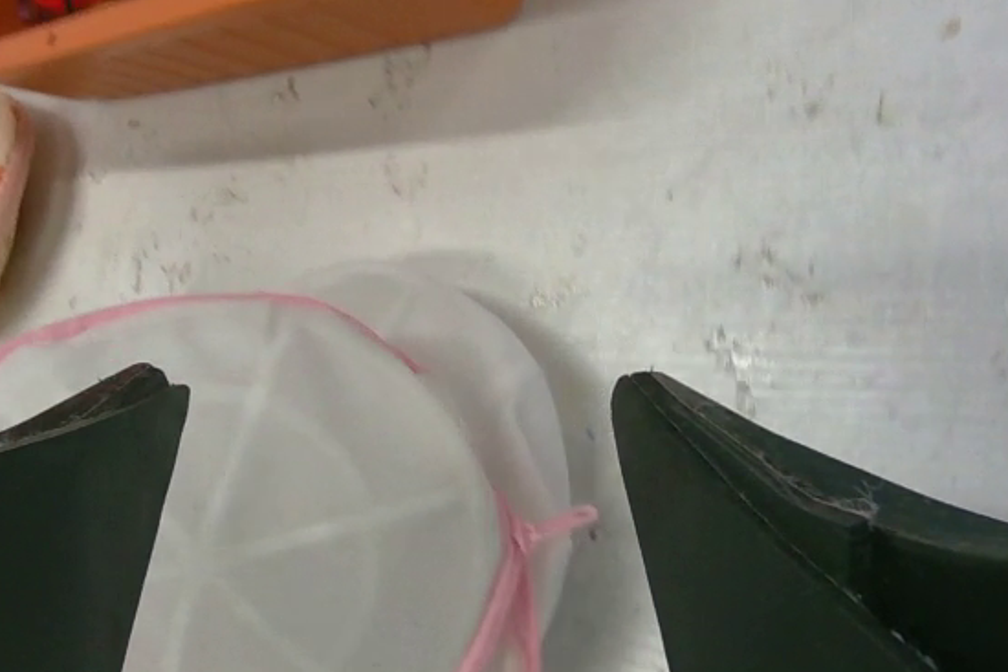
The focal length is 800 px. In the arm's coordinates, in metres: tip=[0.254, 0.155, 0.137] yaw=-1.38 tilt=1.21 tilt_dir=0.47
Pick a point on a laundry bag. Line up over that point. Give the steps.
Laundry bag: at (349, 570)
Going straight down, the gripper lands at: (650, 424)
Offset right in the image ≈ -0.052 m
Offset up in the image ≈ -0.040 m
Image right, in the arm's axes = (cos(yaw), sin(yaw)) = (cos(-1.38), sin(-1.38)) = (0.190, -0.982)
Image up, in the arm's axes = (-sin(yaw), cos(yaw)) = (0.982, 0.190)
Move = offset right × image right + offset up × image up = -0.052 × (0.190, -0.982) + (-0.040) × (0.982, 0.190) = (-0.049, 0.043) m
Target = tip + move = (0.254, 0.155) + (-0.049, 0.043) = (0.205, 0.198) m
Length of the move = √((-0.049)² + 0.043²) = 0.065 m
Lined up already (within 0.02 m)? 0.065 ≥ 0.02, so no
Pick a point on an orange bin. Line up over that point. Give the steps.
Orange bin: at (110, 48)
Going straight down, the gripper lands at: (650, 424)
Offset right in the image ≈ -0.162 m
Offset up in the image ≈ 0.143 m
Image right, in the arm's axes = (cos(yaw), sin(yaw)) = (cos(-1.38), sin(-1.38)) = (0.190, -0.982)
Image up, in the arm's axes = (-sin(yaw), cos(yaw)) = (0.982, 0.190)
Move = offset right × image right + offset up × image up = -0.162 × (0.190, -0.982) + 0.143 × (0.982, 0.190) = (0.110, 0.186) m
Target = tip + move = (0.254, 0.155) + (0.110, 0.186) = (0.364, 0.341) m
Length of the move = √(0.110² + 0.186²) = 0.216 m
Lined up already (within 0.02 m)? 0.216 ≥ 0.02, so no
